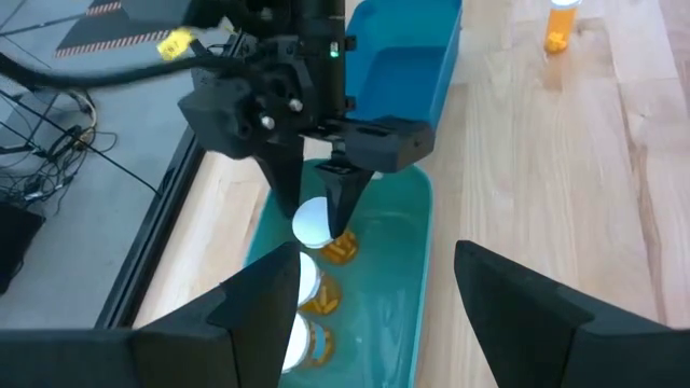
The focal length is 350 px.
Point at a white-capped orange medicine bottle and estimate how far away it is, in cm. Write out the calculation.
Position in the image: (554, 28)
Edge pixels: (547, 24), (573, 28)
Size in pixels = √((573 − 547)² + (28 − 24)²) = 26 px
Real size ≈ 2.5 cm
Distance from the camera = focal length × real size / size in pixels = 350 × 2.5 / 26 = 33.7 cm
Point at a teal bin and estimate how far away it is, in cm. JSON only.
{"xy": [374, 322], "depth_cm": 30.8}
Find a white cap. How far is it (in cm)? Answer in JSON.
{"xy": [309, 230], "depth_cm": 29.4}
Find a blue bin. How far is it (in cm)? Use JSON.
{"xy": [405, 30], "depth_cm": 43.7}
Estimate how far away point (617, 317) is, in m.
0.060
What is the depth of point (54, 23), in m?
3.372
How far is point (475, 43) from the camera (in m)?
0.422
